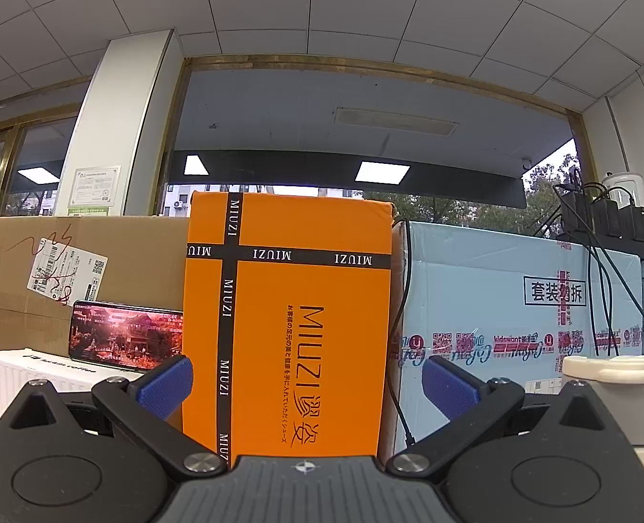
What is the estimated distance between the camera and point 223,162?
12.507ft

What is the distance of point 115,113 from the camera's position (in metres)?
1.752

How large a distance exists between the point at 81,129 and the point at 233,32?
3.878 ft

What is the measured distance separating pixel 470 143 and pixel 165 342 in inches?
146.79

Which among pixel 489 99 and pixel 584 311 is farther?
pixel 489 99

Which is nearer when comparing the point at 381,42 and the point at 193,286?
the point at 193,286

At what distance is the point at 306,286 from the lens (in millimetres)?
348

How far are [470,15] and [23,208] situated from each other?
155.83 inches

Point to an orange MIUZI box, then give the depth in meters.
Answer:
[296,325], 0.343 meters

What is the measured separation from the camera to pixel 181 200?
3593mm

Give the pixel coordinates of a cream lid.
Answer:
(627,370)

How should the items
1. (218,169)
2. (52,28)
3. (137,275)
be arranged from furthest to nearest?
(218,169), (52,28), (137,275)

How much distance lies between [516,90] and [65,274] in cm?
318.1

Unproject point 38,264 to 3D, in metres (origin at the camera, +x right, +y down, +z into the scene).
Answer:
(-0.402, 0.000, 0.391)

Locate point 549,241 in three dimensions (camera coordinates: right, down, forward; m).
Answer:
(0.318, -0.030, 0.425)

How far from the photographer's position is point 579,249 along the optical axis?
430 mm

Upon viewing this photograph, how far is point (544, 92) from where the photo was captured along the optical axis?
7.640 feet

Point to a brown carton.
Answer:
(82,267)

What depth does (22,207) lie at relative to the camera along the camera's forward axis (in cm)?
246.1

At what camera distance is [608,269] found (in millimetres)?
432

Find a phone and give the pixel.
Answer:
[127, 336]
